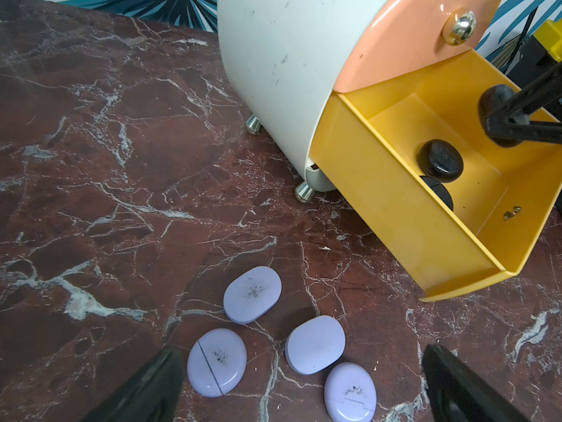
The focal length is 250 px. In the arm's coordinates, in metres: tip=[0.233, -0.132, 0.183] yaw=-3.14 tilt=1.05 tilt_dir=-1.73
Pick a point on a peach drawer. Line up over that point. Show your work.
Peach drawer: pixel (392, 37)
Spot straight below the gripper: (249, 371)
Offset right in the picture ≈ 0.051 m
Offset up in the picture ≈ 0.175 m
Picture right, in the arm's axes = (cos(yaw), sin(yaw)) = (cos(-3.14), sin(-3.14)) = (-1.000, -0.002)
Picture up, in the arm's axes = (-sin(yaw), cos(yaw)) = (0.002, -1.000)
Move = offset right × picture right + offset up × picture up = 0.051 × (-1.000, -0.002) + 0.175 × (0.002, -1.000) = (-0.051, -0.175) m
Goal = tip + move = (0.233, -0.132) + (-0.051, -0.175) = (0.182, -0.307) m
Distance to move = √((-0.051)² + (-0.175)²) = 0.182 m
Lined up before moving (within 0.02 m)? 0.182 ≥ 0.02, so no
